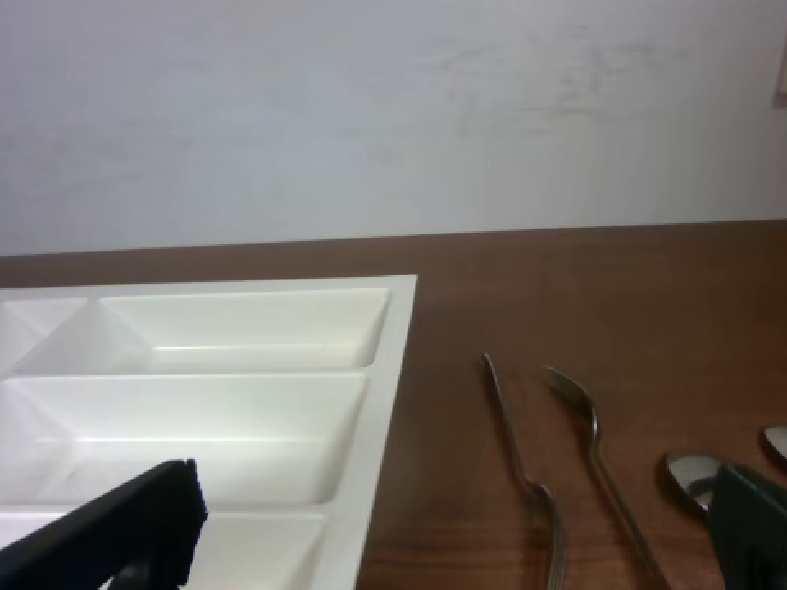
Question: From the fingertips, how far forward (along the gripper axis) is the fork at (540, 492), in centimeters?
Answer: 15.1

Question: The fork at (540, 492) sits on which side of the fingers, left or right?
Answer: right

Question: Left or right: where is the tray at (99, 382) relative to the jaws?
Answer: left

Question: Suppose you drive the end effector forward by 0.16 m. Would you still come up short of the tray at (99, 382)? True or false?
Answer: true

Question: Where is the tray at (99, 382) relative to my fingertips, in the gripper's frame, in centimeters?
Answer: 22.8 left, then 12.3 down, then 21.3 forward

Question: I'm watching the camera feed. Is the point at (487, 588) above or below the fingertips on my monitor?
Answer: below

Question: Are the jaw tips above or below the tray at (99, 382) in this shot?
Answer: below

